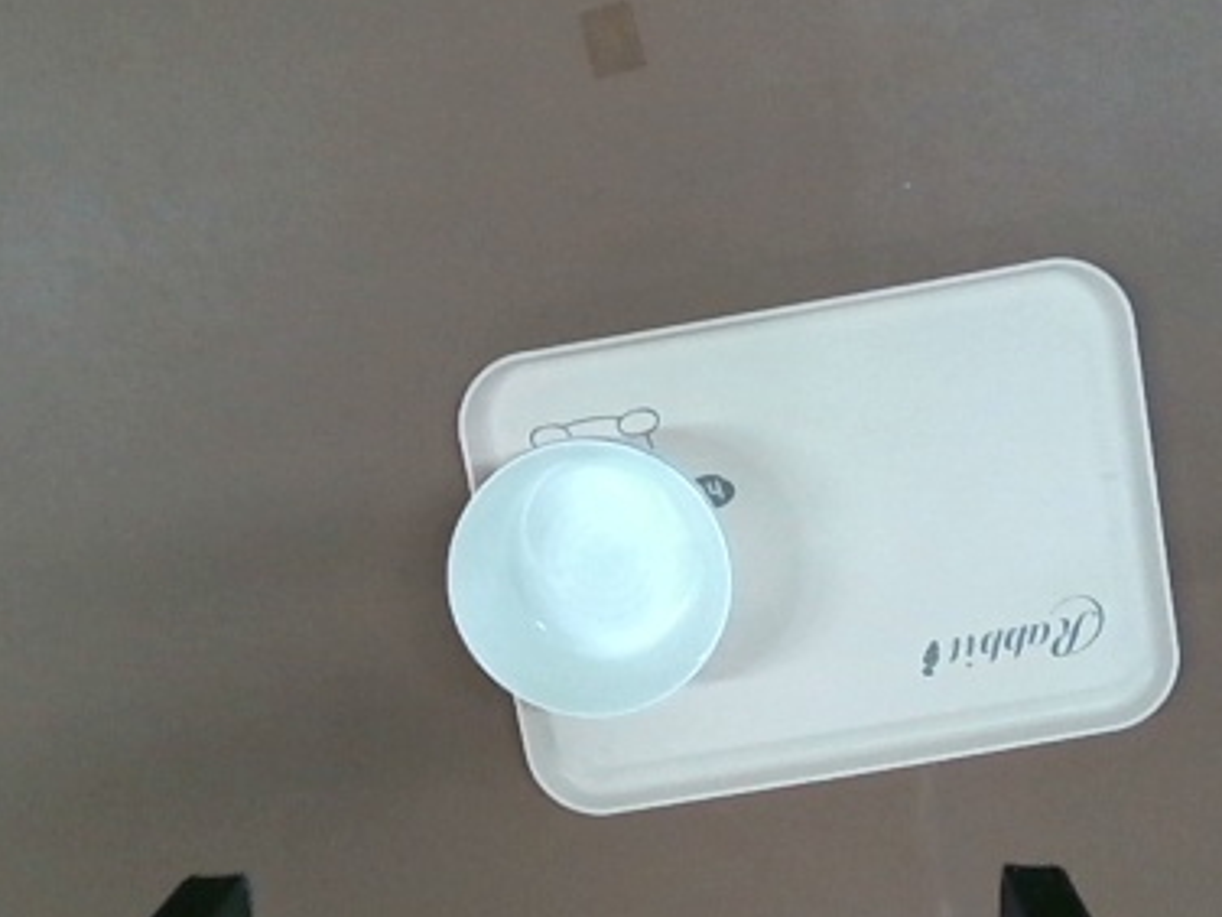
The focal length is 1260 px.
the white bowl breadth (metres): 0.118
distance between the white bowl at pixel column 589, row 557 and the tray at pixel column 921, row 466 (metres): 0.155
